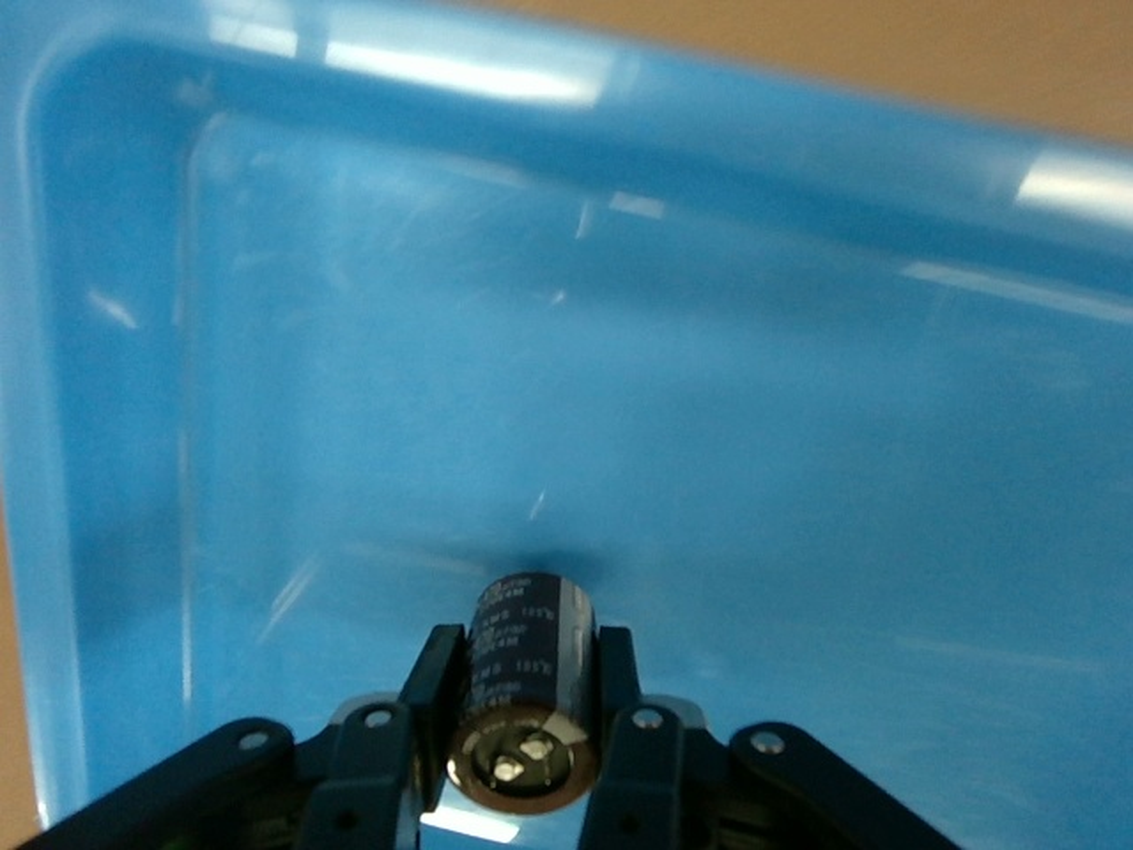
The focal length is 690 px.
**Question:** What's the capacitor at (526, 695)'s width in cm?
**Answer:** I'd estimate 2.5 centimetres.

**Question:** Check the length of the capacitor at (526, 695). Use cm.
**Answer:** Somewhere around 4.9 centimetres.

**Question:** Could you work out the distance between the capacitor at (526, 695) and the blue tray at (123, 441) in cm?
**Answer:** I'd say 10.6 centimetres.

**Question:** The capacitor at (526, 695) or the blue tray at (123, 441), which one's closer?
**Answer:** The capacitor is the nearer one.

